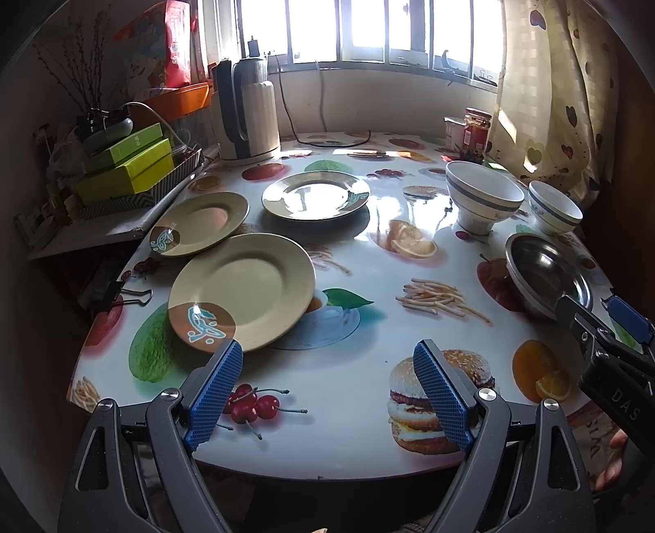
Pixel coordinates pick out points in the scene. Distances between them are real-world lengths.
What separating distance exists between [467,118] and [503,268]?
40.7 cm

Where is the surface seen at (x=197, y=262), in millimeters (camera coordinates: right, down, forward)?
(-141, -14, 252)

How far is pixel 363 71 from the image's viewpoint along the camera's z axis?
54.2 cm

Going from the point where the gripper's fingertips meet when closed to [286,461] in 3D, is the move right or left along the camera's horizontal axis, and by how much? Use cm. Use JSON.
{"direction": "left", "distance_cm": 2.6}

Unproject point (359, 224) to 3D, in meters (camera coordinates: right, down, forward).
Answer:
(0.042, -0.063, 0.305)

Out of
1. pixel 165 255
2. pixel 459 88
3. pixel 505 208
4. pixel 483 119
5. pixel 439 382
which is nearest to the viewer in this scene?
pixel 439 382

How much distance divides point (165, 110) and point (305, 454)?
2.337ft

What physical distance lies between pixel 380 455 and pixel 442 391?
0.09 metres

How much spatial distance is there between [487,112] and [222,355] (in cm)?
94.0

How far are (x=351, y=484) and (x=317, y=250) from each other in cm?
22.4

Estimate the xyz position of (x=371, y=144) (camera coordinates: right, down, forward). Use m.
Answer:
(0.113, -0.321, 0.553)

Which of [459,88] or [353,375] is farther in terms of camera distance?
[459,88]

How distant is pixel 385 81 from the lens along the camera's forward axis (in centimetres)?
55.8

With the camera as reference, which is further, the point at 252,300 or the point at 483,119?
the point at 483,119

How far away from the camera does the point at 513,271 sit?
0.617ft

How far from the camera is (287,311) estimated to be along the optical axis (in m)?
0.21

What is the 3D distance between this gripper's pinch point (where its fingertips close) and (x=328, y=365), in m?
0.06

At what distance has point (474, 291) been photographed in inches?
8.80

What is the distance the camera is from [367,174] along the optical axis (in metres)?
0.41

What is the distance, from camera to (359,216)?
31.8cm

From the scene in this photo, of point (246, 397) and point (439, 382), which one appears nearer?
point (439, 382)

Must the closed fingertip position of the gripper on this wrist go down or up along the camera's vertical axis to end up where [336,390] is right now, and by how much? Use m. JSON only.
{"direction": "down", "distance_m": 0.047}

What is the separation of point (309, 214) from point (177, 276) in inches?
6.99

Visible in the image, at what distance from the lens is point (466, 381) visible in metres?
0.08

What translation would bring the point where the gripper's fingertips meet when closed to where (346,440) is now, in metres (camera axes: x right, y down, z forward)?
(0.014, 0.074, 0.010)

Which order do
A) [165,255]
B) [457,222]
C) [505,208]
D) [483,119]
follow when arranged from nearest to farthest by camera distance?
[505,208], [165,255], [457,222], [483,119]

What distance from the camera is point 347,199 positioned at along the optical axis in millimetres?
326
